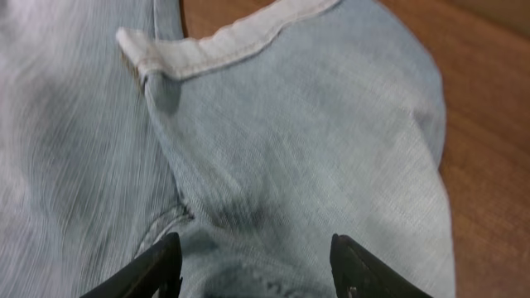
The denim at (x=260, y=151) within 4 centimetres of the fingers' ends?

Nope

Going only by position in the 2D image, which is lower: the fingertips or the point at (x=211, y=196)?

The fingertips

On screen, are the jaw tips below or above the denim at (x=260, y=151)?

Below

